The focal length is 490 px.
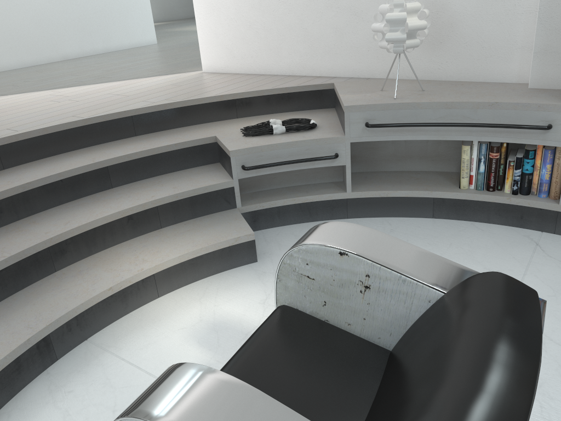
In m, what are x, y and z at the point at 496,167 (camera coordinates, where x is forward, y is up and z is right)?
(2.67, 0.16, 1.19)

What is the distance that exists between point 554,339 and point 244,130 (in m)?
1.93

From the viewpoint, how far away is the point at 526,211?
2622 millimetres

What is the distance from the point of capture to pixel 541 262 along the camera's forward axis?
7.70ft

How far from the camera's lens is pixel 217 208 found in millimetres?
2759

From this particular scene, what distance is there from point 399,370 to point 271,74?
3074 millimetres

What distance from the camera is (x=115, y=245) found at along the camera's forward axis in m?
2.49

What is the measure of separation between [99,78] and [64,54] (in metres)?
2.16

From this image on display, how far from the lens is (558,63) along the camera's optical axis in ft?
8.48

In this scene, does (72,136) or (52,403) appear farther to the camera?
(72,136)

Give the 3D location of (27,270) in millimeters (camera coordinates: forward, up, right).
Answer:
(2180, -335, -1138)

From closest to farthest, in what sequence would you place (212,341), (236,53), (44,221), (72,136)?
(212,341) → (44,221) → (72,136) → (236,53)

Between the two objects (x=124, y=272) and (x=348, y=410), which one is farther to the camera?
(x=124, y=272)

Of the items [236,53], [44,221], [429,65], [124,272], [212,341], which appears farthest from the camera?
[236,53]

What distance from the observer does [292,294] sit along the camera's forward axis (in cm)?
148

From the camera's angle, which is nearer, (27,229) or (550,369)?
(550,369)

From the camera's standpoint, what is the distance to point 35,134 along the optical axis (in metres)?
2.75

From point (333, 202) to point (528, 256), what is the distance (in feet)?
3.52

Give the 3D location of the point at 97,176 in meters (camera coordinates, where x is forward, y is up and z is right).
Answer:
(2.70, 0.11, -1.02)

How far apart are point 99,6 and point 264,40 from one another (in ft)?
12.2

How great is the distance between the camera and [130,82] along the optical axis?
13.3 feet

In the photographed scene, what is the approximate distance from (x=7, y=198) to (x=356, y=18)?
7.82 ft

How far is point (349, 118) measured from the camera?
2.70m
